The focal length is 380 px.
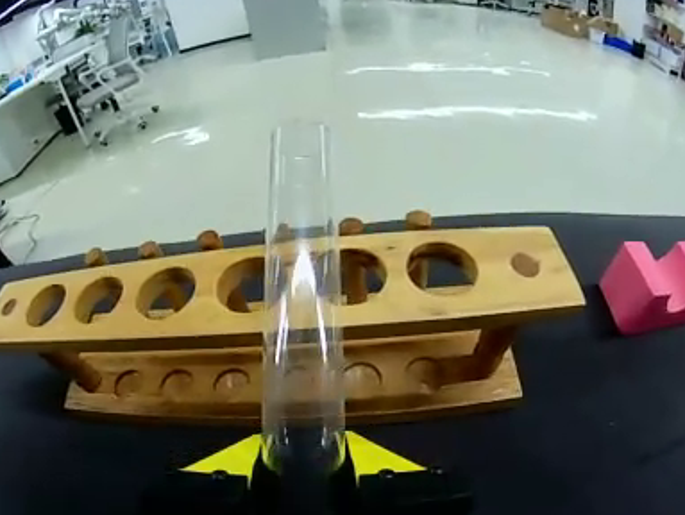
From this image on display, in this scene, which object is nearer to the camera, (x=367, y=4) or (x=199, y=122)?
(x=199, y=122)

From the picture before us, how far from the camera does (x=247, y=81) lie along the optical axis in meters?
2.846

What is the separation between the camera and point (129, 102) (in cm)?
279.9

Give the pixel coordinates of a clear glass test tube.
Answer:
[304,295]

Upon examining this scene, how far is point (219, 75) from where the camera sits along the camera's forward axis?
10.084ft

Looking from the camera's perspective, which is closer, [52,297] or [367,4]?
[52,297]

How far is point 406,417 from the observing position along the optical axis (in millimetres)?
156

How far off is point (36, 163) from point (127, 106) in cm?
99.4

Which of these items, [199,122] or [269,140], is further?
[199,122]

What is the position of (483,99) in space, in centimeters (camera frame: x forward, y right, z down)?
(233.8, 98.3, -111.4)

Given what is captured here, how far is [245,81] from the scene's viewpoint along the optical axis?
9.357ft

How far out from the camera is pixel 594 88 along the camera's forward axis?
269.3cm

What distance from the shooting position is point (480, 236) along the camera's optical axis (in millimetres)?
120

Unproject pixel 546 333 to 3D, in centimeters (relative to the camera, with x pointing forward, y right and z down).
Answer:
(18.5, 11.4, 3.9)

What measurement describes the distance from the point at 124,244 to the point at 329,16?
13.543 ft

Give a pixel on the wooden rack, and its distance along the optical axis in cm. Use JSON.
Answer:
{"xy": [161, 337], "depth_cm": 10.3}

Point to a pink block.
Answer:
(655, 283)

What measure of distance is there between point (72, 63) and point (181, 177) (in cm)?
194.9

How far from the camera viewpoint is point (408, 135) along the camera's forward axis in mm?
1984

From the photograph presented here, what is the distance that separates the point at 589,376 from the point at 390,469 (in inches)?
5.61
